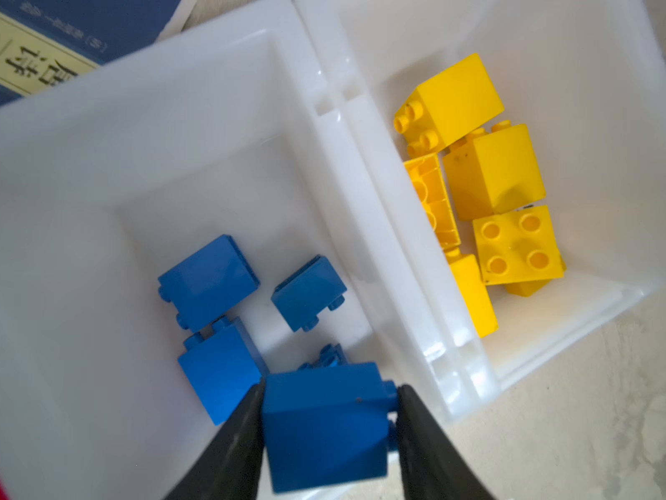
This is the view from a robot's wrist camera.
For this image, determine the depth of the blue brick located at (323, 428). Around 0.084 m.
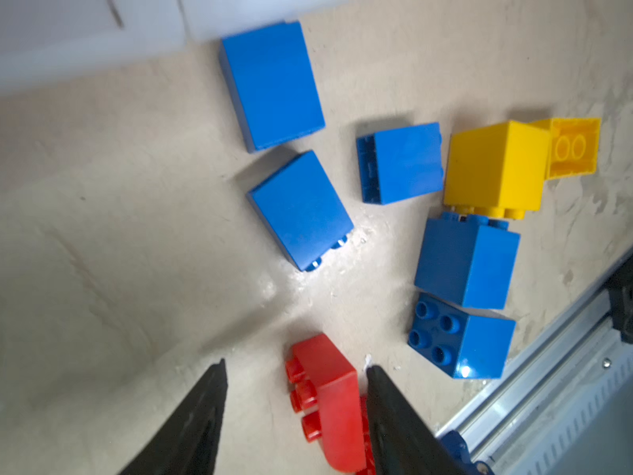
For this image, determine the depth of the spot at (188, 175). Around 0.106 m.
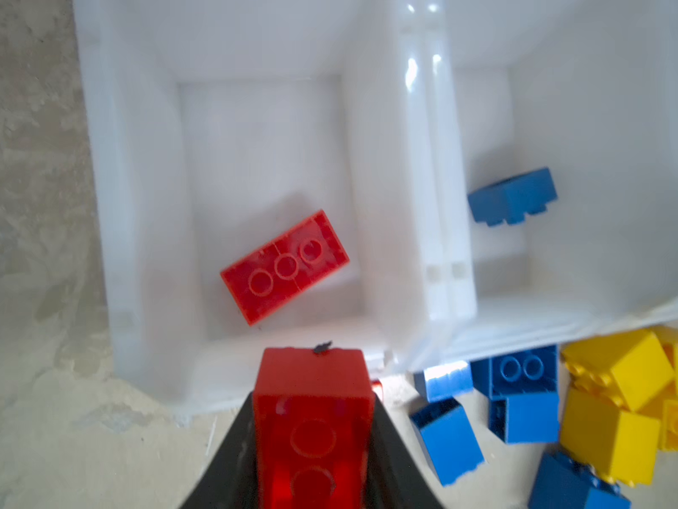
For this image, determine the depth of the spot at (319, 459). Around 0.074 m.
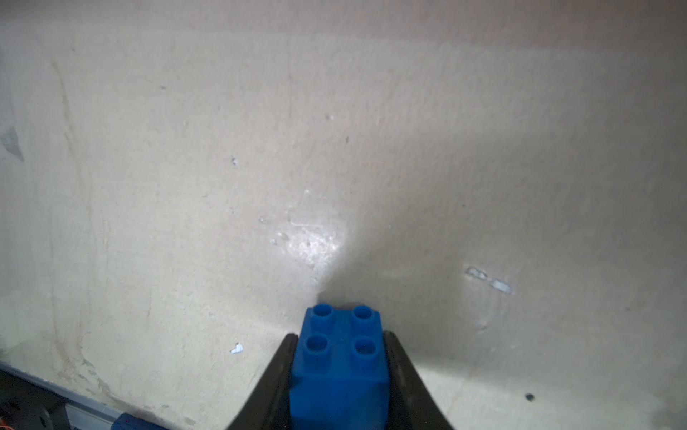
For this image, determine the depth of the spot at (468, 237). Around 0.090 m.
